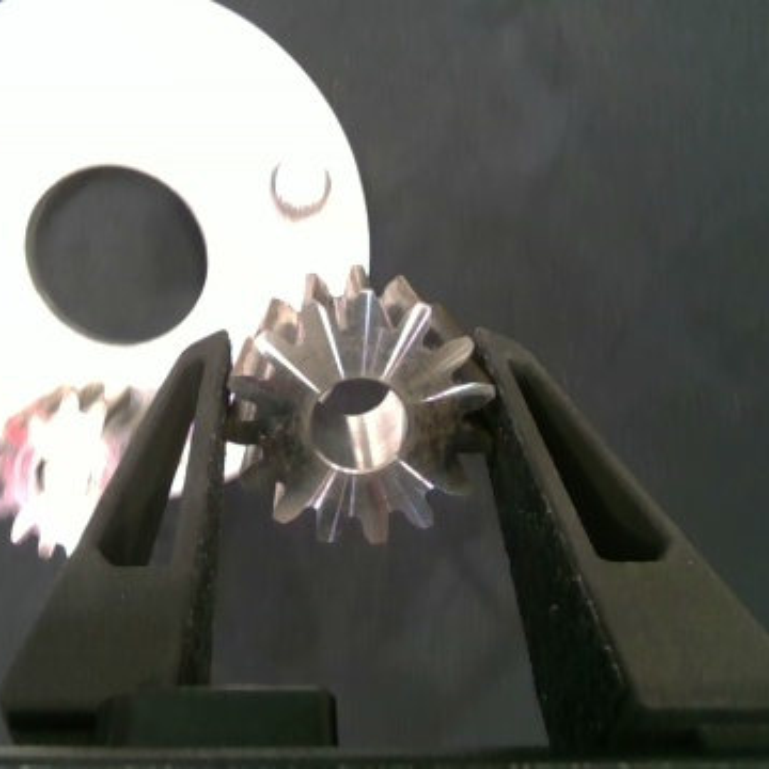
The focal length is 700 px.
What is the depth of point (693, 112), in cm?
18.2
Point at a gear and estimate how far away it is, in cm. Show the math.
Pixel: (353, 458)
Endpoints: (234, 374), (463, 436)
Size in pixels = √((463 − 234)² + (436 − 374)²) = 237 px
Physical size ≈ 3.6 cm
Distance from the camera = focal length × physical size / size in pixels = 700 × 3.6 / 237 = 10.6 cm
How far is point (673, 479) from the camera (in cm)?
20.6
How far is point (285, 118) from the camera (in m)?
0.180
